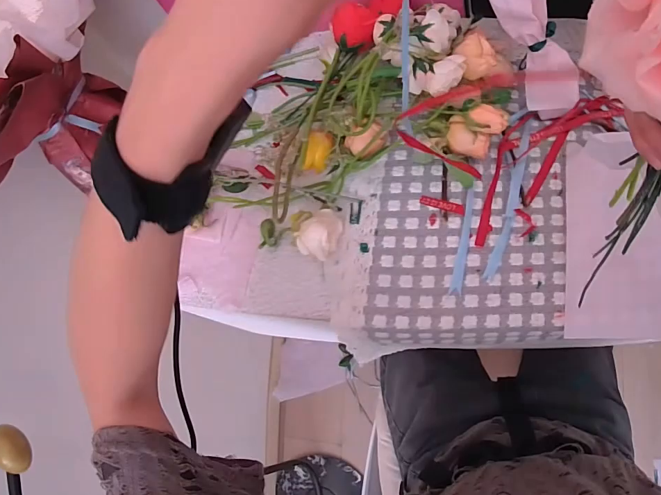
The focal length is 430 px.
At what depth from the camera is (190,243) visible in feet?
1.630

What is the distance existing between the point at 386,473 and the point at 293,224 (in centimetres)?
48.3

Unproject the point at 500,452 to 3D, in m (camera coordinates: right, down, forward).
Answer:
(0.195, 0.262, 0.459)

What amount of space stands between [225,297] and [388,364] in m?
0.343

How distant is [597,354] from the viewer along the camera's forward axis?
1.919 feet

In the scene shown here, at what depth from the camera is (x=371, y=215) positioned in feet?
1.444

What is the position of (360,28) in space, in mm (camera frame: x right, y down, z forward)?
(26, -244, 434)

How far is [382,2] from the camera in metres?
0.459

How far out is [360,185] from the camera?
455 mm

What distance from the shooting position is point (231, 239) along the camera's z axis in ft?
1.589

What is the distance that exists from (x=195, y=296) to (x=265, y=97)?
27.2cm

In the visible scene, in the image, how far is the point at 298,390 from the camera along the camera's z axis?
1.275m

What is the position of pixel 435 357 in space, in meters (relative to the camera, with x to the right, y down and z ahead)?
(0.159, 0.175, 0.643)

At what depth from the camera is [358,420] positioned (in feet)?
4.013

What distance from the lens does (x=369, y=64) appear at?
377mm
